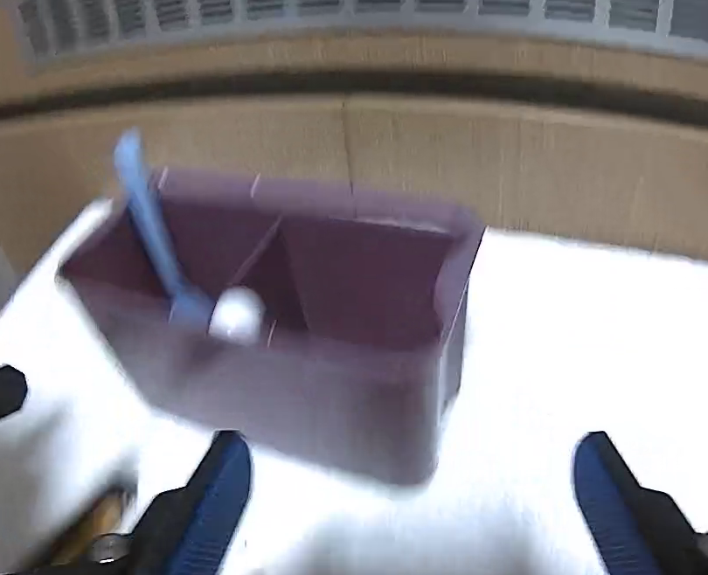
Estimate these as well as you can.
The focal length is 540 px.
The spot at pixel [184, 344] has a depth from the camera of 215 millimeters.
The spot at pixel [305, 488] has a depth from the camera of 254 millimeters.
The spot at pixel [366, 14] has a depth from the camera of 298 millimeters.
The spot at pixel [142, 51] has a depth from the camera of 357 millimeters.
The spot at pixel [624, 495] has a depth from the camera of 82 millimeters.
